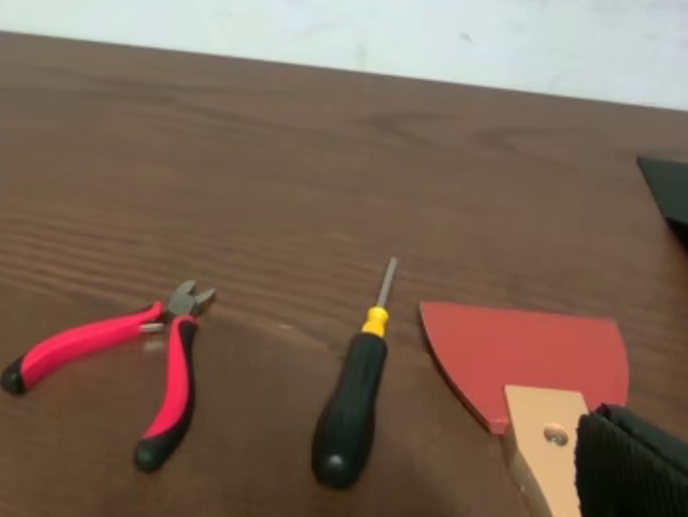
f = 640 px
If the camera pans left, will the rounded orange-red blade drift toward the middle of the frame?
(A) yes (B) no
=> (B)
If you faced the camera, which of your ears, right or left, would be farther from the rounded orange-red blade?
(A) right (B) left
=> (A)
